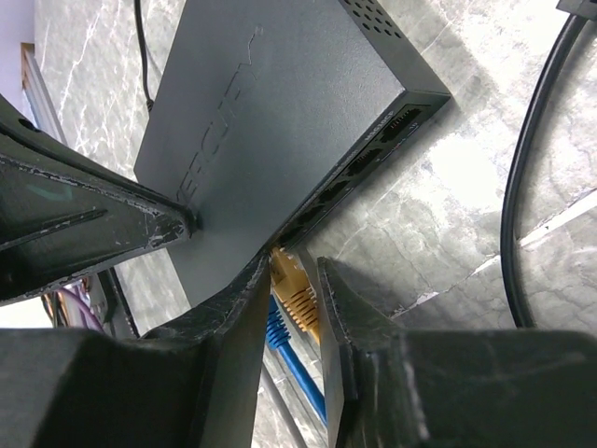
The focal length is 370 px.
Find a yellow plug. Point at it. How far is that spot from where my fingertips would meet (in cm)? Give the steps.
Where the fingertips would meet: pixel (292, 267), depth ≈ 14.9 cm
Yellow plug: pixel (295, 293), depth ≈ 14.2 cm
Forward = object depth - fingertip depth = 14.2 - 14.9 = -0.7 cm
Right of the fingertips ≈ 0.1 cm
Down from the fingertips ≈ 0.9 cm
Distance = sqrt(forward^2 + right^2 + down^2) = sqrt((-0.7)^2 + 0.1^2 + 0.9^2) = 1.1 cm
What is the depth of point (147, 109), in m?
0.244
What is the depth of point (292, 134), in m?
0.115
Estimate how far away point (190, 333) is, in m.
0.075
